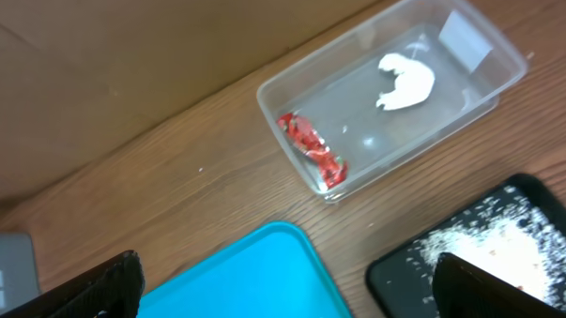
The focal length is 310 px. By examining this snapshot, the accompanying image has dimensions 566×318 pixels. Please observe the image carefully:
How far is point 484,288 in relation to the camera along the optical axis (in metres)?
0.07

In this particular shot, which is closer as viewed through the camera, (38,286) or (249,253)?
(249,253)

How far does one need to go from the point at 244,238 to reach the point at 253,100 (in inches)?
9.55

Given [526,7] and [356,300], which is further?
[526,7]

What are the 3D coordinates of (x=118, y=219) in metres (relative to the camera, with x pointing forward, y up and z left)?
(0.542, -0.107, 0.292)

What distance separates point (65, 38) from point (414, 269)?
53.0 cm

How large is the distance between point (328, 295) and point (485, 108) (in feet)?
1.21

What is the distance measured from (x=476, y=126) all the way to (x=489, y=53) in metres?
0.11

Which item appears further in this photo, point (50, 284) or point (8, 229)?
point (8, 229)

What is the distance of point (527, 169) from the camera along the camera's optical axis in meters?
0.43

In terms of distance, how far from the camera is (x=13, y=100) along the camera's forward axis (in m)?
0.39

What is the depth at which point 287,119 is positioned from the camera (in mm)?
461

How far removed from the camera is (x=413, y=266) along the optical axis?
1.394 ft

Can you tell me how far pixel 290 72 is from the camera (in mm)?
440

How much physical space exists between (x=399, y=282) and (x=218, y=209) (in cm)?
29.8

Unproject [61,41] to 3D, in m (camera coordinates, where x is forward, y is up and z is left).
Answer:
(0.350, 0.135, 0.255)

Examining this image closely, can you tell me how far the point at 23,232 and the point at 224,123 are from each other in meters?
0.43

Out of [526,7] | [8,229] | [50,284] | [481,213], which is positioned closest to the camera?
[481,213]

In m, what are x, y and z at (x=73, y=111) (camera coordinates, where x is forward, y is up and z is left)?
(0.450, 0.071, 0.310)

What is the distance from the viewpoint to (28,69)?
1.185 ft

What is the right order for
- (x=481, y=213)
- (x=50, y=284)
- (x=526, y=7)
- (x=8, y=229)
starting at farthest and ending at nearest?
(x=8, y=229), (x=50, y=284), (x=526, y=7), (x=481, y=213)

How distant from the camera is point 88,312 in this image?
7.2cm

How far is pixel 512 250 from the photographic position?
1.334ft
